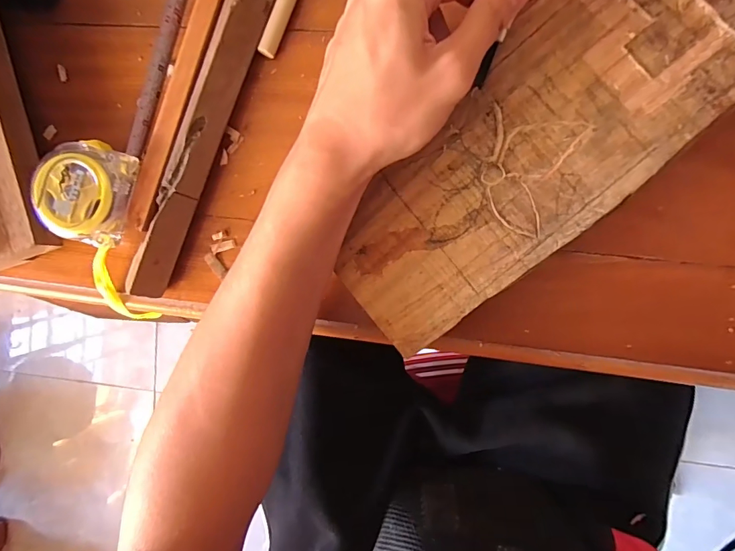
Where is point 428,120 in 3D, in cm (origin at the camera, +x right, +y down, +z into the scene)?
(2.9, -7.4, 20.6)

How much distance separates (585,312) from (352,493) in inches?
9.71

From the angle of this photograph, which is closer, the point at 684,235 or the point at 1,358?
the point at 684,235

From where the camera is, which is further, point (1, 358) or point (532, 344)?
point (1, 358)

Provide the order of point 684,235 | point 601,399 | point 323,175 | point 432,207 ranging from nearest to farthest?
point 323,175 < point 432,207 < point 684,235 < point 601,399

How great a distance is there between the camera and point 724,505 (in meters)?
0.96

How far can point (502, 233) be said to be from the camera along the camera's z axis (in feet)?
0.82

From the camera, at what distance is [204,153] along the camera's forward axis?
0.29 m

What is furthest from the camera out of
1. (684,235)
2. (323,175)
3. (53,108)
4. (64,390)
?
(64,390)

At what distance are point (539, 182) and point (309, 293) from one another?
5.61 inches

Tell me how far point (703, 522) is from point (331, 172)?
1198 mm

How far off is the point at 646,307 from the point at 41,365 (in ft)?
4.76

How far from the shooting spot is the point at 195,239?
1.015 feet

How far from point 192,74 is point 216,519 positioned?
280 millimetres

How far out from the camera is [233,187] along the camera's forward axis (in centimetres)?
30.4

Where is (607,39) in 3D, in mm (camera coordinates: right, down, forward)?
(129, -127, 238)

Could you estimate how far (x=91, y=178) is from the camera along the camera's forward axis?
284 mm

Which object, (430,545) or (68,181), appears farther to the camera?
(430,545)

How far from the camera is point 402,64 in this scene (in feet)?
0.64

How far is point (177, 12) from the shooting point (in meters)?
0.29

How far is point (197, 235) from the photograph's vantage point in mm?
309

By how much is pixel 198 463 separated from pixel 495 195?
0.22 m

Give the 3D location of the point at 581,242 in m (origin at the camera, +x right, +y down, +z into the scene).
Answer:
(0.135, -0.021, 0.281)
